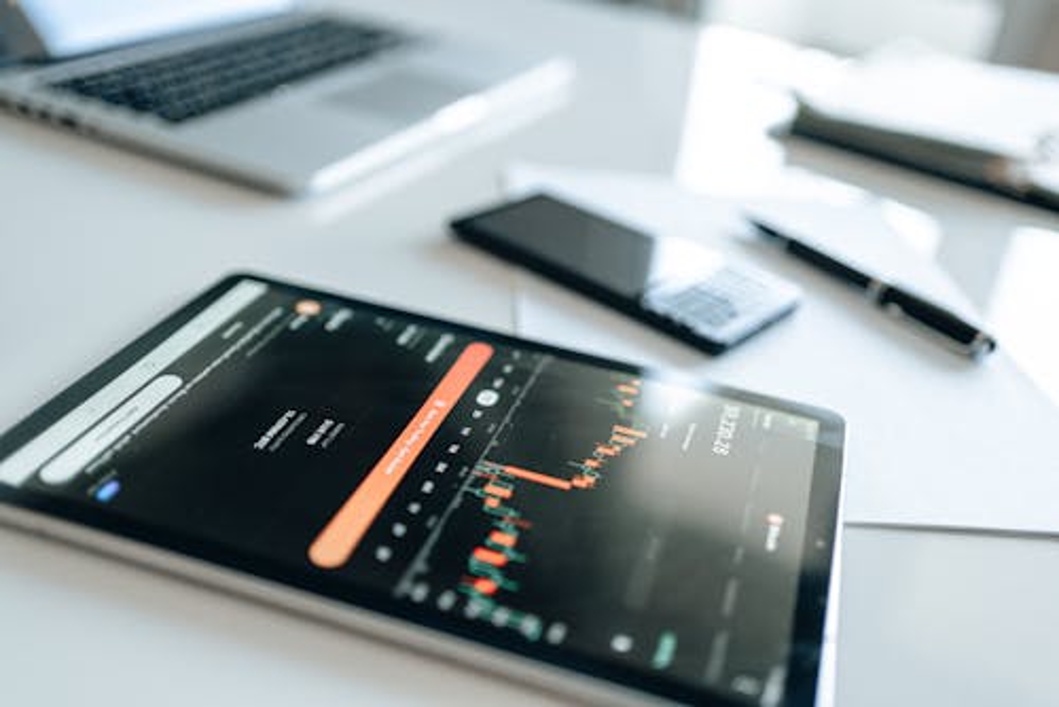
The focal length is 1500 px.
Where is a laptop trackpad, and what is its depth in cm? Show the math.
Position in the image: (399, 96)
Opposite edges: (325, 100), (471, 89)
Size in pixels = √((471 − 325)² + (100 − 89)²) = 146 px
Real size ≈ 8.8 cm
Distance from the camera = focal length × real size ÷ size in pixels = 1500 × 8.8 ÷ 146 = 90.4 cm
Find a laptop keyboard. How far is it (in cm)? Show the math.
Position in the image: (229, 70)
Opposite edges: (56, 87), (399, 37)
Size in pixels = √((399 − 56)² + (87 − 37)²) = 347 px
Real size ≈ 20.5 cm
Distance from the camera = focal length × real size ÷ size in pixels = 1500 × 20.5 ÷ 347 = 88.6 cm
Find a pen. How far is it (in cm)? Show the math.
Position in the image: (890, 297)
Opposite edges: (750, 221), (992, 350)
Size in pixels = √((992 − 750)² + (350 − 221)²) = 274 px
Real size ≈ 13.1 cm
Distance from the camera = focal length × real size ÷ size in pixels = 1500 × 13.1 ÷ 274 = 71.7 cm
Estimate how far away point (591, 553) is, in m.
0.56
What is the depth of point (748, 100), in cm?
100.1
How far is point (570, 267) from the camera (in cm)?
72.5
